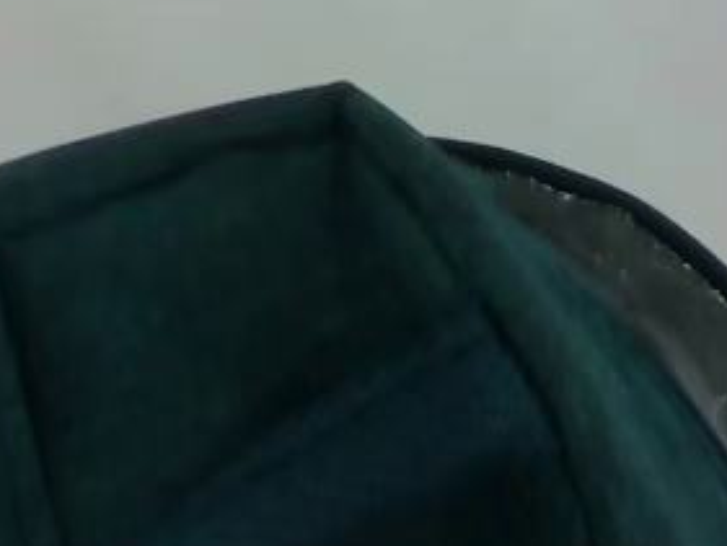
Find the distance between the spot at x=640, y=6 and the camera. In cm, please. Answer: 78.8 centimetres
Find out if the spot at x=381, y=21 is farther than 40 centimetres from the camera Answer: Yep
Compare the spot at x=689, y=73 with the spot at x=32, y=1: which one is closer to the camera? Answer: The spot at x=32, y=1
So how far away from us is the spot at x=681, y=40 in this picture, in cm? Answer: 80.2 centimetres
Straight-line distance, the spot at x=381, y=21 to the spot at x=640, y=6, in cm? Answer: 21.2 centimetres
Q: distance between the spot at x=681, y=40 and the spot at x=689, y=73, in cm? Answer: 2.2 centimetres
